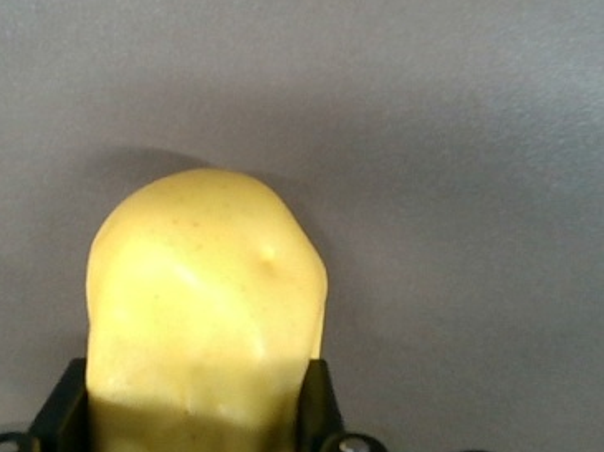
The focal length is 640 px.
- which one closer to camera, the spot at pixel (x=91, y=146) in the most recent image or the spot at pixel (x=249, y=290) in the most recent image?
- The spot at pixel (x=249, y=290) in the most recent image
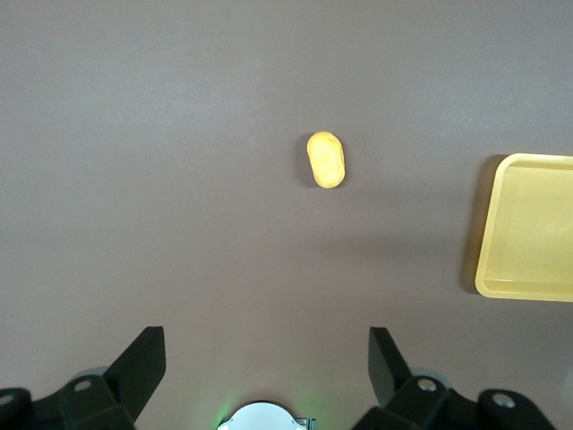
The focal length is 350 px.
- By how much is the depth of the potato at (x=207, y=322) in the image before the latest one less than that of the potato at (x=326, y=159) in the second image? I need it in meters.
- 0.424 metres
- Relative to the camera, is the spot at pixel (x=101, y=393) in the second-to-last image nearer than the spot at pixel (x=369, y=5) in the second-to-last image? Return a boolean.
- True
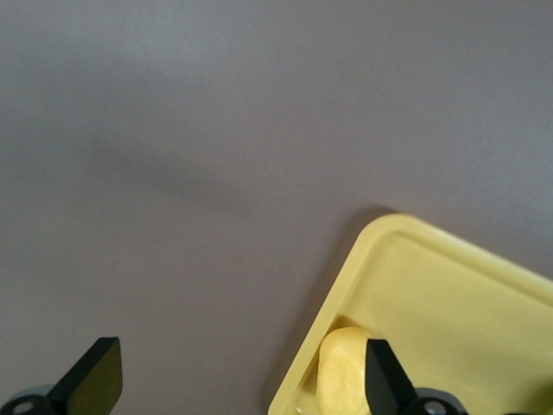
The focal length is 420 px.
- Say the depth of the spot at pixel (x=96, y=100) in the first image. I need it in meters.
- 0.164 metres
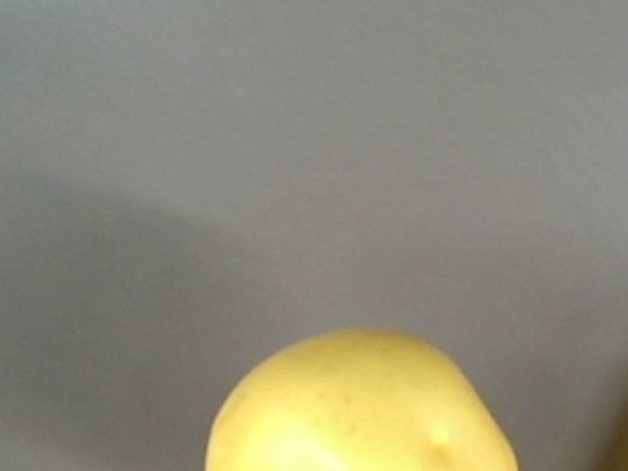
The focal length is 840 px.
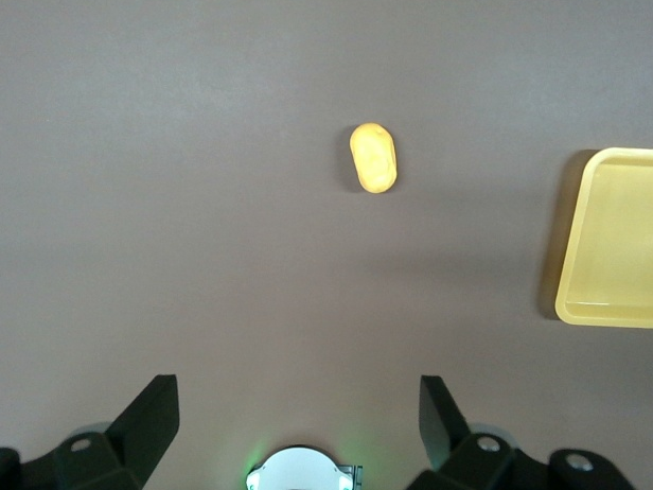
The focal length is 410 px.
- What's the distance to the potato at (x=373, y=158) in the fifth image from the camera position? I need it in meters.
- 0.538 metres
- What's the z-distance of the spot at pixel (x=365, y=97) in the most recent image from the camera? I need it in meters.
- 0.566 metres
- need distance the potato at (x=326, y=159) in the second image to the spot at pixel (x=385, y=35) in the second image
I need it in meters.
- 0.224 metres
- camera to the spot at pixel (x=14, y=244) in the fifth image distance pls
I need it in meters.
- 0.642 metres
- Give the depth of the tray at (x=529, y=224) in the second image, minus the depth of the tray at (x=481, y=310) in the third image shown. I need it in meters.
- 0.243 metres
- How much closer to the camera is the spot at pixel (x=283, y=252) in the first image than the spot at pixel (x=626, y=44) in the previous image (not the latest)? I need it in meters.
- 0.128 metres
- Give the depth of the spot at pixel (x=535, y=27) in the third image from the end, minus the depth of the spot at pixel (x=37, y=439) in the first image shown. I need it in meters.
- 0.211 metres
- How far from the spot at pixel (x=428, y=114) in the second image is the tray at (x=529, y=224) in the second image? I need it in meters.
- 0.277 metres
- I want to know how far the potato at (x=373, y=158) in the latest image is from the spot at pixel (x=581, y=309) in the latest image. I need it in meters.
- 0.406 metres
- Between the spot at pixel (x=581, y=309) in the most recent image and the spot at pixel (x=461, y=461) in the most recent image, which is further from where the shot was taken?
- The spot at pixel (x=581, y=309) in the most recent image
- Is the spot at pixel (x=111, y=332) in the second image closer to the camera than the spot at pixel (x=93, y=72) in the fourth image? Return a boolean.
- False
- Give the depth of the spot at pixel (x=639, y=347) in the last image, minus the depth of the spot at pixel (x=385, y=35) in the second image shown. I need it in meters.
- 0.089 metres
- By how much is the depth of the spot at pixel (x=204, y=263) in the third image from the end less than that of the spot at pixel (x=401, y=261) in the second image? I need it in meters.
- 0.218 metres
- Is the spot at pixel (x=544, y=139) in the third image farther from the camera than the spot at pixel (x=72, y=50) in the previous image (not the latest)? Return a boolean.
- True
